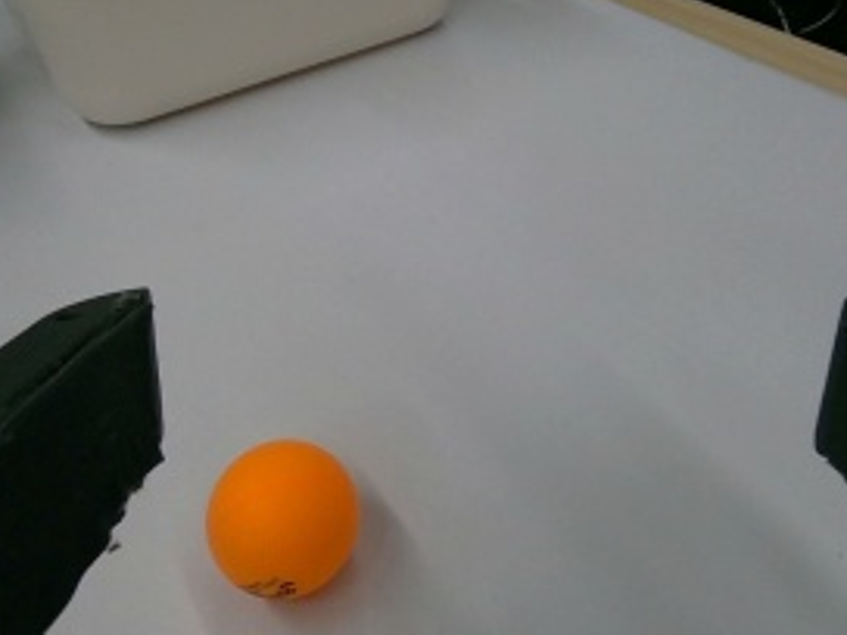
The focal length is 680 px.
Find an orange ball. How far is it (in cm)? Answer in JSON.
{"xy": [284, 512], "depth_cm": 16.6}
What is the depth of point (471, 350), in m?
0.244
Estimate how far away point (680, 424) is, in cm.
21.8
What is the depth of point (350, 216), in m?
0.302
